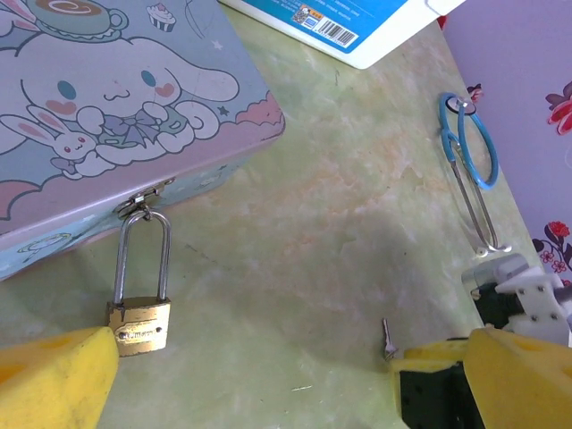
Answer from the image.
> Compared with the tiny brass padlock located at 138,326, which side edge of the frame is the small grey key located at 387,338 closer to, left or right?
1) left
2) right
2
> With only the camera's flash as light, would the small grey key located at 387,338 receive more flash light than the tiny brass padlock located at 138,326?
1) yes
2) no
2
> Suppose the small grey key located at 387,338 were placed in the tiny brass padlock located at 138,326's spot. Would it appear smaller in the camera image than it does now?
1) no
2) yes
1
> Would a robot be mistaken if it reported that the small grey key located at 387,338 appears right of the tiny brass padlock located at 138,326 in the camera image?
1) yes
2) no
2
